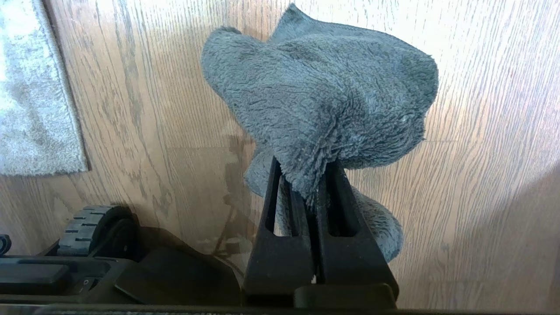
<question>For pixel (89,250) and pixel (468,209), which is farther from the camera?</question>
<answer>Pixel (468,209).</answer>
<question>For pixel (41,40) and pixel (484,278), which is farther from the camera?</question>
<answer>Pixel (484,278).</answer>
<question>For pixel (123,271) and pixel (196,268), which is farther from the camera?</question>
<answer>Pixel (196,268).</answer>
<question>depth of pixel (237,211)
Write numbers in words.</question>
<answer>Five hundred thirty-six millimetres.</answer>
